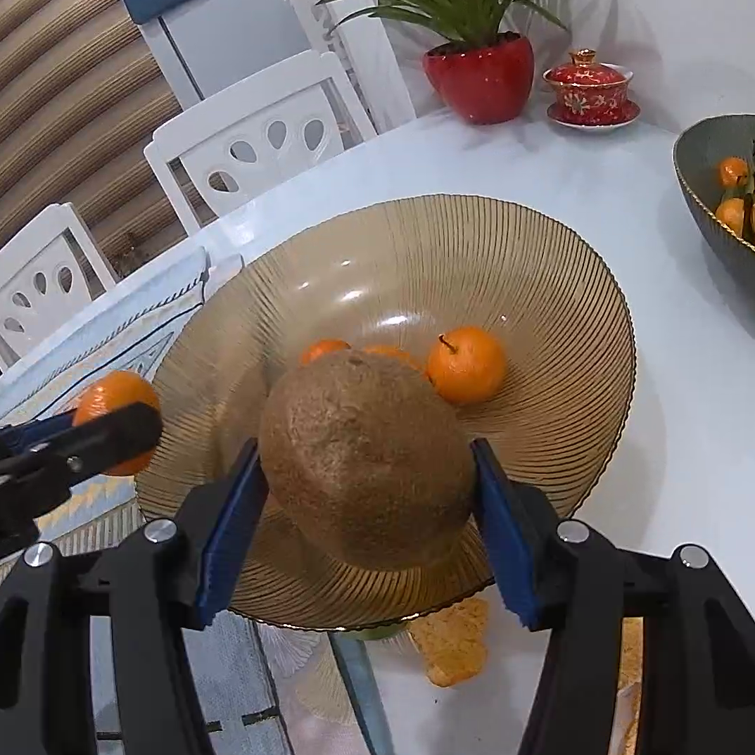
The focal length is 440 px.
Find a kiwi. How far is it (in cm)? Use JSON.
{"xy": [366, 457], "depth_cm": 9.1}
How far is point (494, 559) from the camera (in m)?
0.086
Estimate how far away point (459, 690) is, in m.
0.143
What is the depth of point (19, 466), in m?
0.094
